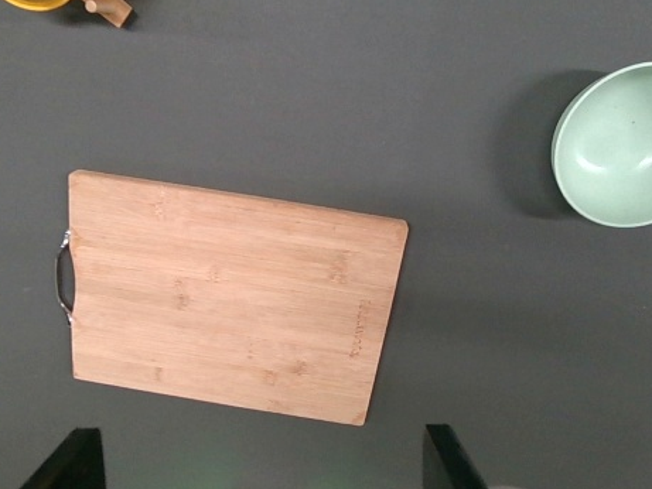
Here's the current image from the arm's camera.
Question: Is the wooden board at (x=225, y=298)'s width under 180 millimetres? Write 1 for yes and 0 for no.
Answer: 0

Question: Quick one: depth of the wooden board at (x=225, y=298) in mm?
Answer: It's about 560 millimetres away.

